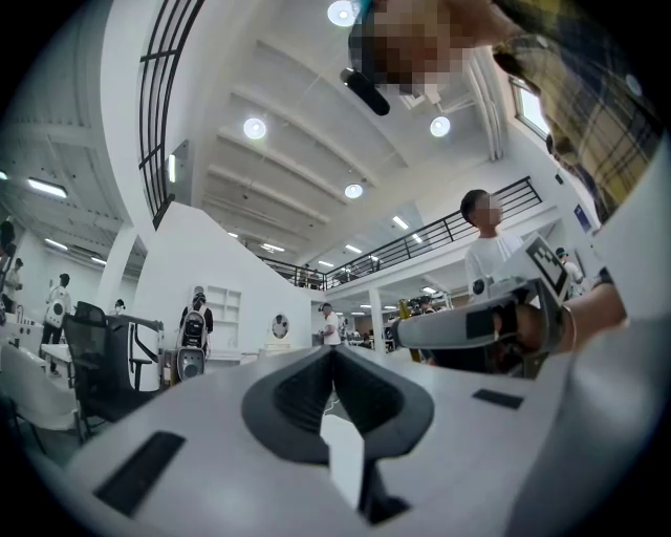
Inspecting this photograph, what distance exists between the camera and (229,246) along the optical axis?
9.856 feet

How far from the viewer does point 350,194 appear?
4144 mm

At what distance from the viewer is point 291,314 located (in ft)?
11.839

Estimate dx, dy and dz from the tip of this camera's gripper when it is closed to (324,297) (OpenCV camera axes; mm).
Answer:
(-367, 1102, 6062)

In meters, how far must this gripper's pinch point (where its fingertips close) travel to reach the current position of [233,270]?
3.486

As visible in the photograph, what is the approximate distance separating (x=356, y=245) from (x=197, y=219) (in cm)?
631.8

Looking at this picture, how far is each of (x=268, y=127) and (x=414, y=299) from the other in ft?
19.454

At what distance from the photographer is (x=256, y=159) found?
395.1 cm

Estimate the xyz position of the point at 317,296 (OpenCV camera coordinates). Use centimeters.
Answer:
(-62.0, 106.4, 589.3)

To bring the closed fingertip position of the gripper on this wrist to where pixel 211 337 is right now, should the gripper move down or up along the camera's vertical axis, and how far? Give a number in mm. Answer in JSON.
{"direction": "down", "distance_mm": 1153}

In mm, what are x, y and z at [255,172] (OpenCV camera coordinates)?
(-2501, -3064, 4325)

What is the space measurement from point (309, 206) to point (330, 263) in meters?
3.883

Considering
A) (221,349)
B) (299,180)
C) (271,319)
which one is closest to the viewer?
(221,349)

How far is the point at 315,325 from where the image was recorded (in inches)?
234.01

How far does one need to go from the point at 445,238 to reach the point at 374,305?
8.641 ft

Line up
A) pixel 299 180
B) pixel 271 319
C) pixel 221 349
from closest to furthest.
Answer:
pixel 221 349 → pixel 271 319 → pixel 299 180

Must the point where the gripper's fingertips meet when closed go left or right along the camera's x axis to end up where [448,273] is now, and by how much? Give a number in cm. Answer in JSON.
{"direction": "right", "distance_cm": 324.6}

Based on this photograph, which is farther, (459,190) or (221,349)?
(459,190)

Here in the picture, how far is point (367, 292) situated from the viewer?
5220mm

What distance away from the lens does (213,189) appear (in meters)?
4.418

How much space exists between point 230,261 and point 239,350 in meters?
1.765

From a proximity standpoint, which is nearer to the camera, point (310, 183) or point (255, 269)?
point (255, 269)

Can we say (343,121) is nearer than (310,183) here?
Yes

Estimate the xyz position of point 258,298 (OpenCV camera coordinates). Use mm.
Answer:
(-1587, 641, 3138)

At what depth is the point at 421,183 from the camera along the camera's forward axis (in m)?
4.030

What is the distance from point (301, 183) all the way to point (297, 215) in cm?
146.9

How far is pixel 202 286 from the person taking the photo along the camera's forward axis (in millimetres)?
2405
